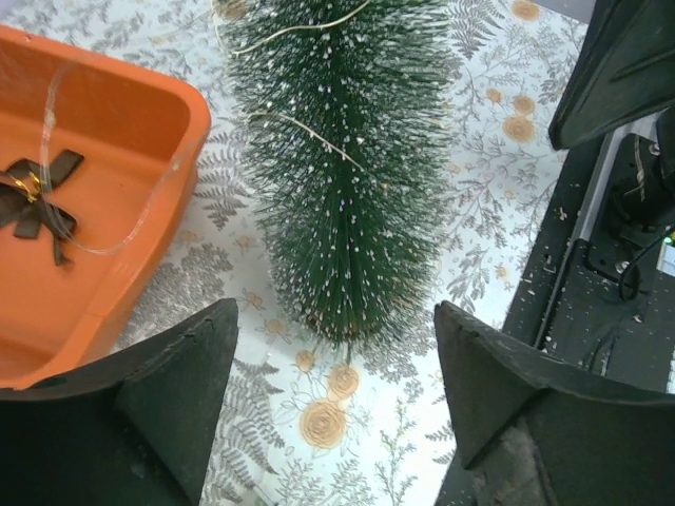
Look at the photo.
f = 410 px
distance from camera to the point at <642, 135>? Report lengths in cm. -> ~50.1 cm.
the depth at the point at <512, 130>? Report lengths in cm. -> ~49.8 cm.
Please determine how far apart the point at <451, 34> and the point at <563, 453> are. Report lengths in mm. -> ~602 mm.
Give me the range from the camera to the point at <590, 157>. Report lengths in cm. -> ~49.6 cm.
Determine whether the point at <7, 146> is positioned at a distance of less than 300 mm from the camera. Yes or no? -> No.
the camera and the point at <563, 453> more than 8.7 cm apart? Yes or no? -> No.
